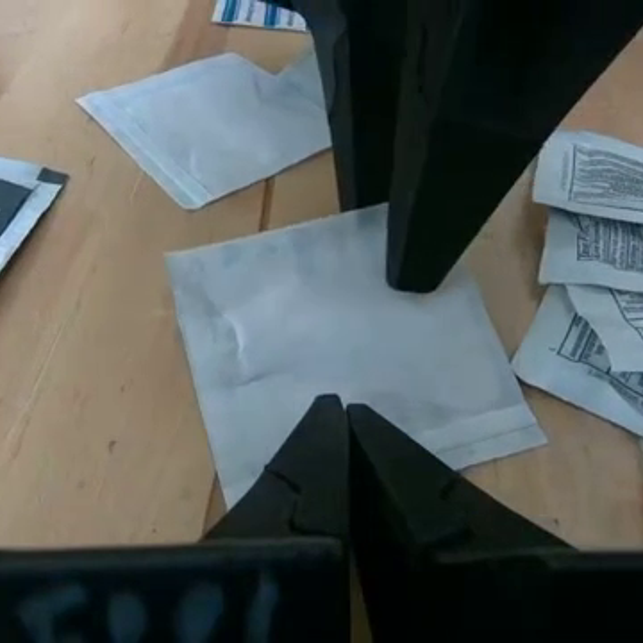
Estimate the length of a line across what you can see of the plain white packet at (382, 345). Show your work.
Real size ≈ 6.5 cm
Edge pixels: (198, 389), (488, 320)
Size in pixels = sqrt((488 - 198)^2 + (389 - 320)^2) = 298 px
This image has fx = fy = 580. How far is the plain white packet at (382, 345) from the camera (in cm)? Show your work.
Distance from the camera = focal length * real size / size in pixels = 580 * 6.5 / 298 = 12.7 cm
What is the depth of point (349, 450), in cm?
8.6
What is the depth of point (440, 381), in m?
0.120
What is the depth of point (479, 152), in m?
0.107
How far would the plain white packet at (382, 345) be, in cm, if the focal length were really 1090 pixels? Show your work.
Distance from the camera = focal length * real size / size in pixels = 1090 * 6.5 / 298 = 23.8 cm
